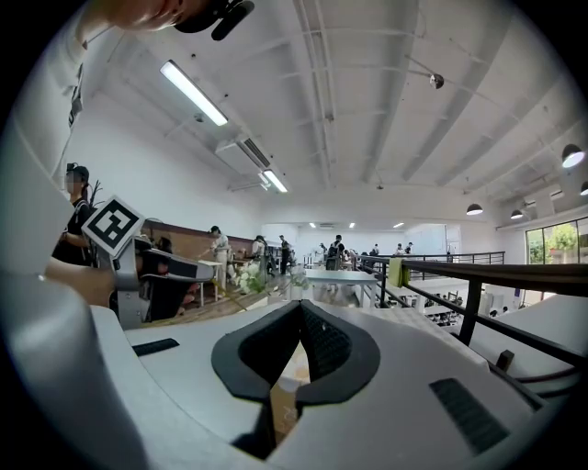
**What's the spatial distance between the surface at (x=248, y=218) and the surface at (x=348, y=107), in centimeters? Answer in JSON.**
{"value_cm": 416.9}

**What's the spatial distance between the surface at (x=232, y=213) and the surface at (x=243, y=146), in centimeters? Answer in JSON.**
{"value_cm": 230.9}

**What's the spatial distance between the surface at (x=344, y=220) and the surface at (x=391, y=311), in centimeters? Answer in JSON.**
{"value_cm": 399.0}

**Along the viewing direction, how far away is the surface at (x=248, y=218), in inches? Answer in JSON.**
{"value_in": 182.6}

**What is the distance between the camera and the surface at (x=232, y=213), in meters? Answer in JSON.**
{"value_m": 3.929}

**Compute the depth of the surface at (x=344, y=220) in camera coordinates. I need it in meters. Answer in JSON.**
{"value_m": 4.447}

